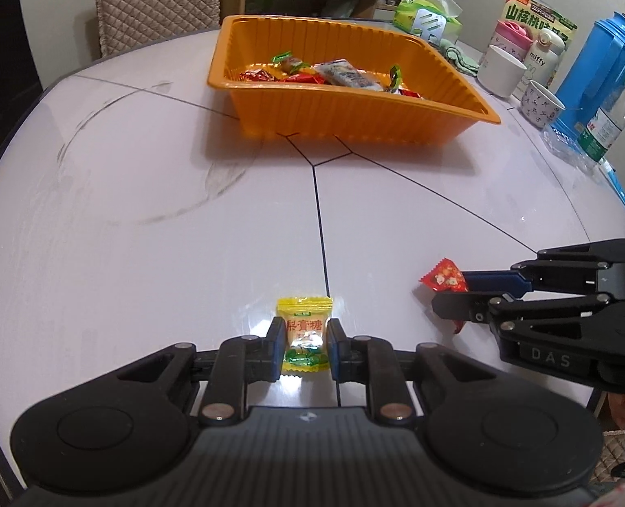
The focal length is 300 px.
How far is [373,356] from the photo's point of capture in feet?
0.298

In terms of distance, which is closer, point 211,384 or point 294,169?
point 211,384

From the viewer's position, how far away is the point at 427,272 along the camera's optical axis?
0.712 feet

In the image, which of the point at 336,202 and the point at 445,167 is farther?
the point at 445,167

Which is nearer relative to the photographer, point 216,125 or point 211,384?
point 211,384

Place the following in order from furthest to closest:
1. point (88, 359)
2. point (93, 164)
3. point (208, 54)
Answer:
point (208, 54)
point (93, 164)
point (88, 359)

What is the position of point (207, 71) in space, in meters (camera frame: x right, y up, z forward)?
(-0.134, 0.233, 0.320)

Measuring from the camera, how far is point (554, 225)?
28.3 centimetres

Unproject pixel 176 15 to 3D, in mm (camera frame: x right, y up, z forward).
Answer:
(-459, 806, 711)

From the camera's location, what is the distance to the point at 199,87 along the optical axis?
0.297 m

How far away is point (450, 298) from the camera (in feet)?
0.577

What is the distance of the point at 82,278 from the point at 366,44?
419 mm

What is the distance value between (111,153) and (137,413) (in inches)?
10.39

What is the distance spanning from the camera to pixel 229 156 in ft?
0.801

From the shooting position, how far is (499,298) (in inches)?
5.70

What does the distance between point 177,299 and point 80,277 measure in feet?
0.261

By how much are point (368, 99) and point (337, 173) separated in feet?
0.228

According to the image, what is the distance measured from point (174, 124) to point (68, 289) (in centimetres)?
18.4

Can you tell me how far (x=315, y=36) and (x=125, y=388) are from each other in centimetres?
41.2

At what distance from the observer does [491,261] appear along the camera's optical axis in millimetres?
234

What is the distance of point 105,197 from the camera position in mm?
204

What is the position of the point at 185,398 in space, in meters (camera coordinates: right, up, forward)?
(-0.038, -0.043, 0.078)

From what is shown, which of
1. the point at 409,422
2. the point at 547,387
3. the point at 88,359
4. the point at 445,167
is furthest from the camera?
the point at 445,167
